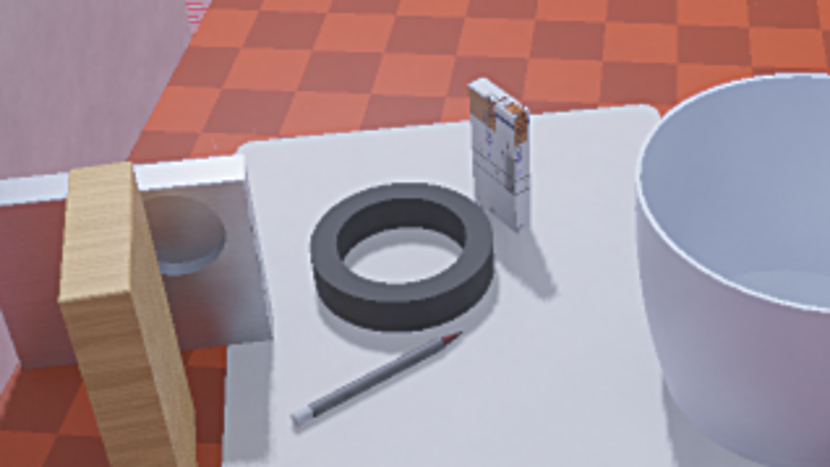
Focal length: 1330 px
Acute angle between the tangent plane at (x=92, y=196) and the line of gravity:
90°
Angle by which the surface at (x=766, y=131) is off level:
86°
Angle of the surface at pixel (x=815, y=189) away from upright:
9°
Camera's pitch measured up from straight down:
50°
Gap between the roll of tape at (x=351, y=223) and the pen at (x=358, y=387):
0.5 inches
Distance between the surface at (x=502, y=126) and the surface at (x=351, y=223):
4.3 inches
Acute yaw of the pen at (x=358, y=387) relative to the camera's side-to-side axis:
33°
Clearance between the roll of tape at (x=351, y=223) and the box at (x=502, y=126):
0.7 inches
